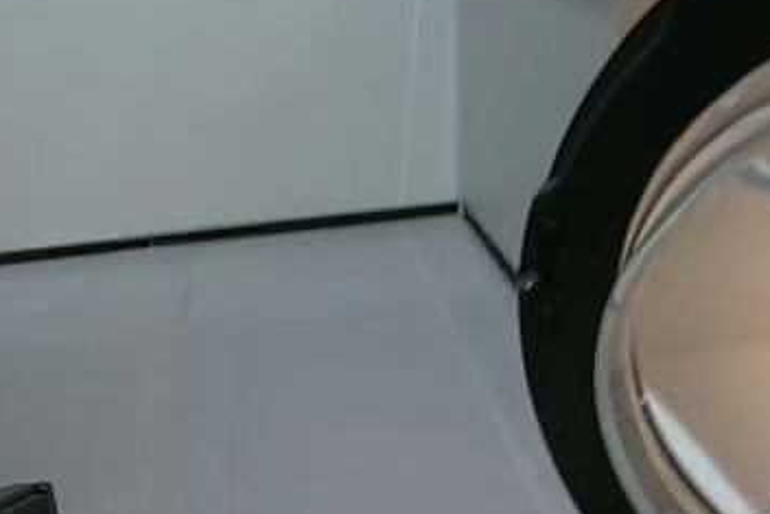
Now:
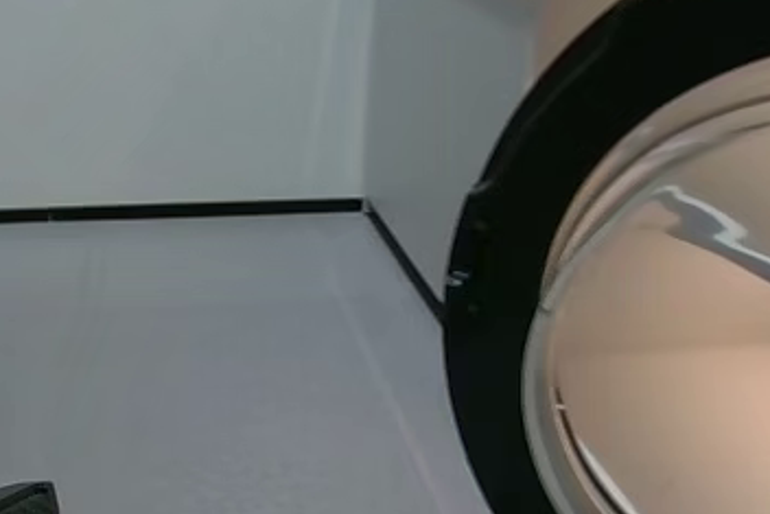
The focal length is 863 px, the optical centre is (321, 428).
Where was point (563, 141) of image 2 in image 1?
[628, 132]
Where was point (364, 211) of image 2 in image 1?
[460, 214]
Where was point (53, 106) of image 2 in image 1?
[149, 134]
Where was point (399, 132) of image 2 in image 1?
[488, 129]
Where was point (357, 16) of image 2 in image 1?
[441, 16]
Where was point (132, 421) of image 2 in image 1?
[233, 436]
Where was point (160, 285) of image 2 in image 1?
[258, 300]
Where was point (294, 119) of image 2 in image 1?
[383, 125]
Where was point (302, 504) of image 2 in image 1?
[402, 512]
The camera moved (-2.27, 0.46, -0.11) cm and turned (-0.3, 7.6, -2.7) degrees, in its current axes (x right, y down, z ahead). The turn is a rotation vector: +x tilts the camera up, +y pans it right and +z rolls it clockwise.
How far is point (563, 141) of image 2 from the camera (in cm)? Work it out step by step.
Match in image 1: (628, 132)
Lens distortion: small
With the camera's turn undone = (628, 132) rotated by (0.3, -7.6, 2.7) degrees = (518, 150)
Disparity in x = 518 - 563 = -45 px
Pixels from centre = 518 - 321 = 197 px
Depth = (focal length * move right - pixels from centre * move ahead) / disparity = (863 * (-2.27) - 197 * (-0.11)) / (-45) = (-1959.01 - (-21.67)) / (-45) = -1937.34 / (-45) = 43.1 cm
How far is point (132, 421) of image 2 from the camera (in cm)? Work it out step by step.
Match in image 1: (233, 436)
Lens distortion: small
With the camera's turn undone = (233, 436) rotated by (0.3, -7.6, 2.7) degrees = (115, 425)
Disparity in x = 115 - 132 = -17 px
Pixels from centre = 115 - 321 = -206 px
Depth = (focal length * move right - pixels from centre * move ahead) / disparity = (863 * (-2.27) - (-206) * (-0.11)) / (-17) = (-1959.01 - 22.66) / (-17) = -1981.67 / (-17) = 116.6 cm
